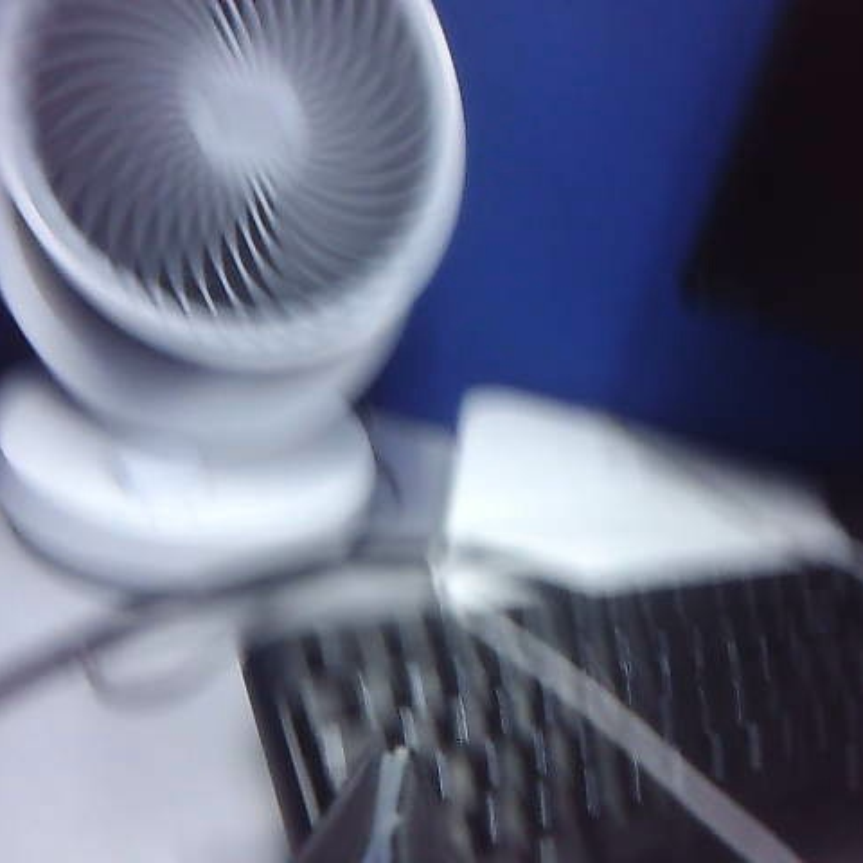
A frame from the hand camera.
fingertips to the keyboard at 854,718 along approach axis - 0.18 metres.
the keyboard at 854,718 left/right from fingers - 0.17 metres to the right.
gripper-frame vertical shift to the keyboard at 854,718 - 0.19 metres down.
